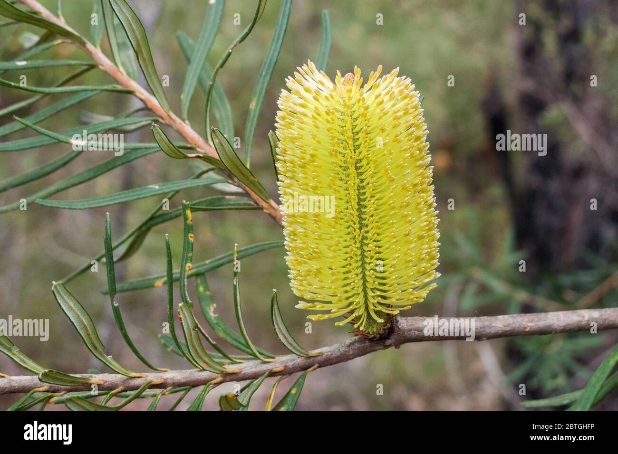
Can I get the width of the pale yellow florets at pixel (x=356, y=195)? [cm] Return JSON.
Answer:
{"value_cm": 6.1}
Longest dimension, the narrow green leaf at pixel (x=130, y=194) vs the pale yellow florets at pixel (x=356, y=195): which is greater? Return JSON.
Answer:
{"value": "pale yellow florets"}
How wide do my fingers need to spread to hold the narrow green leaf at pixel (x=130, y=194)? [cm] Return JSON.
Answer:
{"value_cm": 0.4}
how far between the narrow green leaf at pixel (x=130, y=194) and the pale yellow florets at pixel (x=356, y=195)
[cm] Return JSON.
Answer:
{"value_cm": 10.4}
